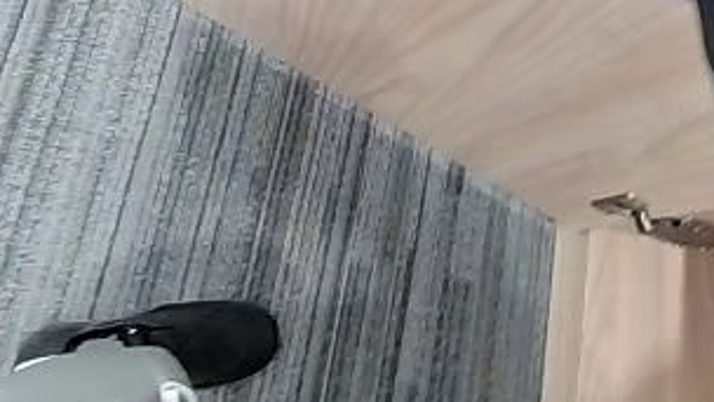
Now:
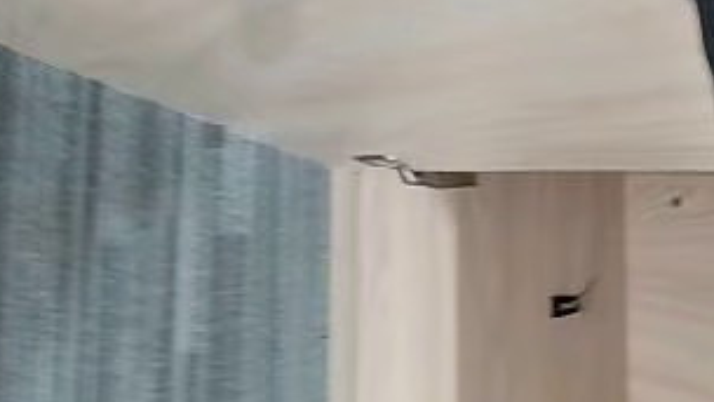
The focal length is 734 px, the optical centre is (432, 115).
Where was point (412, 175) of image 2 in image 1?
[648, 222]
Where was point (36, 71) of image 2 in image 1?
[325, 102]
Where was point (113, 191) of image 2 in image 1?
[367, 218]
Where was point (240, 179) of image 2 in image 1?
[472, 228]
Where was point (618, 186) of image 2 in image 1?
out of view
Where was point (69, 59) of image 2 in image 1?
[360, 84]
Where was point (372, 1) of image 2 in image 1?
out of view
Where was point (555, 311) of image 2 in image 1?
out of view
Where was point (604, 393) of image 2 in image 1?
out of view
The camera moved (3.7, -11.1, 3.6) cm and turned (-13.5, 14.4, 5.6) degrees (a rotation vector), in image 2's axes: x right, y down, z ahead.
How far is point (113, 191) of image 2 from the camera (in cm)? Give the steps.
In image 1: (367, 218)
Lens distortion: small
Corrected for the turn = (367, 218) rotated by (13.5, -14.4, -5.6) degrees = (176, 60)
Disparity in y = 60 - 191 = -131 px
Pixels from centre = 60 - 115 = -55 px
Depth = (focal length * move down - pixels from centre * move ahead) / disparity = (734 * (-11.1) - (-55) * 3.6) / (-131) = (-8147.4 - (-198)) / (-131) = -7949.4 / (-131) = 60.7 cm
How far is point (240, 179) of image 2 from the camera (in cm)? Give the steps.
In image 1: (472, 228)
Lens distortion: small
Corrected for the turn = (472, 228) rotated by (13.5, -14.4, -5.6) degrees = (288, 59)
Disparity in y = 59 - 179 = -120 px
Pixels from centre = 59 - 115 = -56 px
Depth = (focal length * move down - pixels from centre * move ahead) / disparity = (734 * (-11.1) - (-56) * 3.6) / (-120) = (-8147.4 - (-201.6)) / (-120) = -7945.8 / (-120) = 66.2 cm
